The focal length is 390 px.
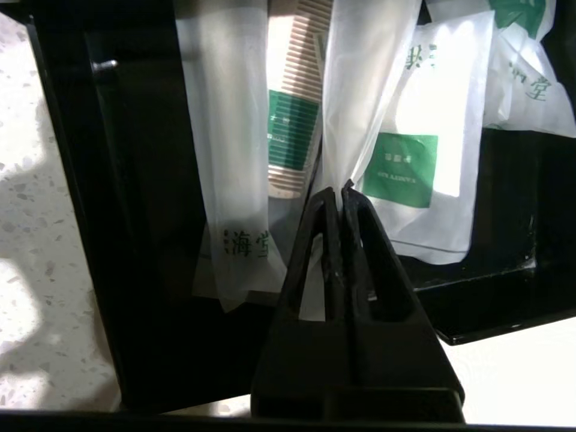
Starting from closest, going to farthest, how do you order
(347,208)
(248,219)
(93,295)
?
(347,208), (248,219), (93,295)

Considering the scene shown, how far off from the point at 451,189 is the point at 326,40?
0.076 meters

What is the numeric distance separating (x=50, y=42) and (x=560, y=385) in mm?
305

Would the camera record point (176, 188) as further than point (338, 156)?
Yes

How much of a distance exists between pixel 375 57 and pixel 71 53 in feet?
0.348

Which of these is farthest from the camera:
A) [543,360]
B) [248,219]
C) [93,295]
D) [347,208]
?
[543,360]

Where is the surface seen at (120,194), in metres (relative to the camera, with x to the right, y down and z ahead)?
(-0.068, -0.009, 0.163)

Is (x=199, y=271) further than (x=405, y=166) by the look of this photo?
Yes

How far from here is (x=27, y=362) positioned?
177 millimetres

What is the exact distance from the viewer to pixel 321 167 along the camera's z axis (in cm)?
16.3

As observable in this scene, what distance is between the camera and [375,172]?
0.507ft

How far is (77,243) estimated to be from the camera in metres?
0.172

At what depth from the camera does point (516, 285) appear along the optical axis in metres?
0.186

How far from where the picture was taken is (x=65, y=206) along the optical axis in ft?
0.556

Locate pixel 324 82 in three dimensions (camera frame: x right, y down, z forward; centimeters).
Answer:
(1.4, -5.1, 15.1)

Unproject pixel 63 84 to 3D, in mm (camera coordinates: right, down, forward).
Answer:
(-70, -41, 126)

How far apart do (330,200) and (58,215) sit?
0.385ft

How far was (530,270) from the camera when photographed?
196mm

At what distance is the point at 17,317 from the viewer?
0.173 metres

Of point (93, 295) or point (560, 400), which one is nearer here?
point (93, 295)

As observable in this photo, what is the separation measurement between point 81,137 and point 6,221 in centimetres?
6.5

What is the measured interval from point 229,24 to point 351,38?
0.150 ft

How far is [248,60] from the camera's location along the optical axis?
0.145m
